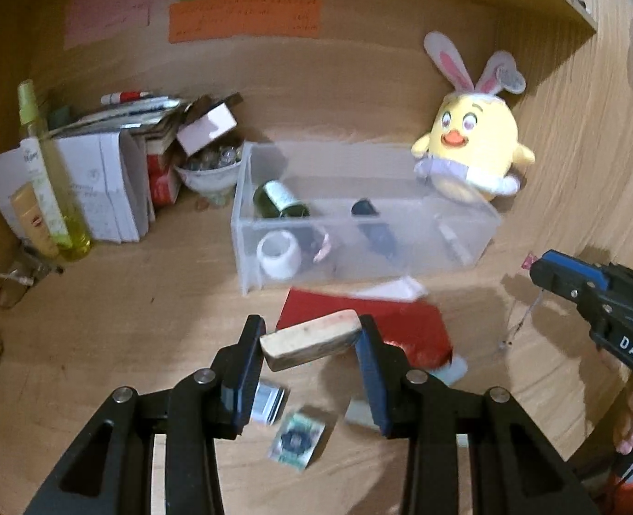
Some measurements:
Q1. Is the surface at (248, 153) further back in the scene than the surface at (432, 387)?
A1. Yes

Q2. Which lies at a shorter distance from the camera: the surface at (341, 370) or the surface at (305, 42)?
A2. surface at (341, 370)

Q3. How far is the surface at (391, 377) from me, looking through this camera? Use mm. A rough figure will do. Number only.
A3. 76

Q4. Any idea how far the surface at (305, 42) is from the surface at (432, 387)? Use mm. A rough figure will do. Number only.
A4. 417

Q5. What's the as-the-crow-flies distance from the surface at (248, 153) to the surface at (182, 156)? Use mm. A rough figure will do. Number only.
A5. 99

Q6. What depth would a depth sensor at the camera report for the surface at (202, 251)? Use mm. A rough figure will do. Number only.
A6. 282

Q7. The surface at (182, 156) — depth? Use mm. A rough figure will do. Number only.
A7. 315

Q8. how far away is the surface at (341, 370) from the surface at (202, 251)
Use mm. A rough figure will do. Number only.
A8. 186

